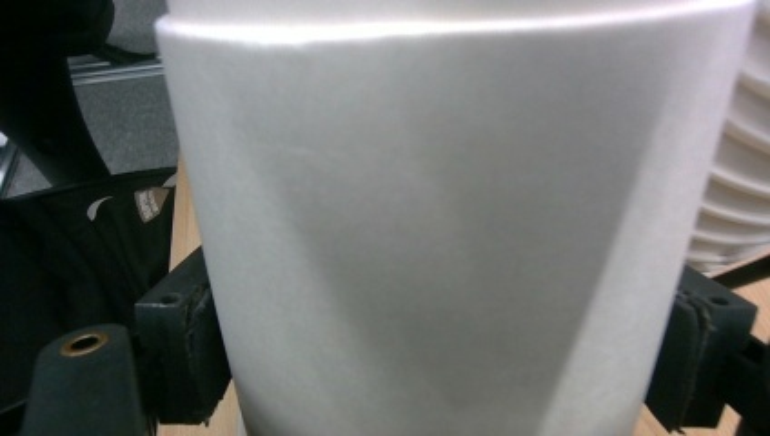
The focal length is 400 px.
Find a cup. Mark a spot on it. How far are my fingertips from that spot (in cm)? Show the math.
Where the fingertips would meet: pixel (415, 240), depth ≈ 11.2 cm
Cup: pixel (454, 218), depth ≈ 4.3 cm
Ahead = object depth - fingertip depth = 4.3 - 11.2 = -6.9 cm
Right of the fingertips ≈ -0.1 cm
Down from the fingertips ≈ -0.6 cm
Distance = √(ahead² + right² + down²) = √((-6.9)² + (-0.1)² + (-0.6)²) = 6.9 cm
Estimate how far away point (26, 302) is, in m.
0.22
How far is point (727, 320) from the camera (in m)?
0.06
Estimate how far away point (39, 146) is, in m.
0.39
